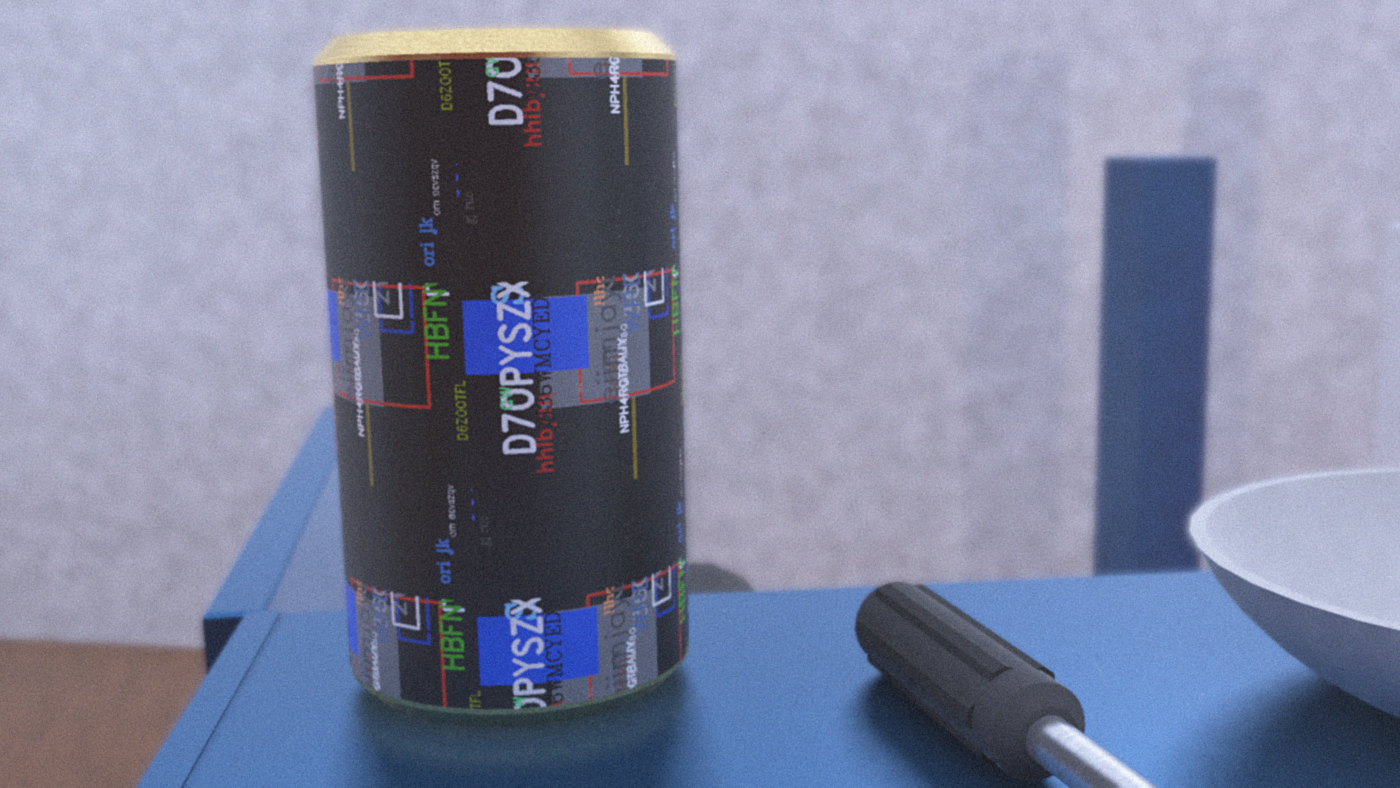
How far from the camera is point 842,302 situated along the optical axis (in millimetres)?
3802

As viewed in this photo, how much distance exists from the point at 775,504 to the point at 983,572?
54.8 cm

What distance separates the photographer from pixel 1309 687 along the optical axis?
0.943 ft

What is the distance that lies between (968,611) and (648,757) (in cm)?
10.0

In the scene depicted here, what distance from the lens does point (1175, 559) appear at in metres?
2.669

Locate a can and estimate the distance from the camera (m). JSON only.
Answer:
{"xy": [506, 366], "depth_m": 0.260}

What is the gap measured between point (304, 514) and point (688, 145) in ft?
11.275

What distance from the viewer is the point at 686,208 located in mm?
3831

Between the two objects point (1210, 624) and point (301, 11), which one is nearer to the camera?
point (1210, 624)

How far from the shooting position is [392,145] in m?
0.256

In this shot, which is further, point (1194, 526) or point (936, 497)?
point (936, 497)

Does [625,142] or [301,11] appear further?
[301,11]

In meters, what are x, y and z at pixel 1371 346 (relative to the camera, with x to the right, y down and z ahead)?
(1.566, -0.111, 3.592)

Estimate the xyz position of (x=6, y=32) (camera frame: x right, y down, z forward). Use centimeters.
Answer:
(-183.7, -95.8, 408.0)

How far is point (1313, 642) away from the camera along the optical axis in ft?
0.829

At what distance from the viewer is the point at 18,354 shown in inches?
167.23

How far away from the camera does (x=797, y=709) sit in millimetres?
282

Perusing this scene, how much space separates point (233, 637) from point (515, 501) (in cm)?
9.6
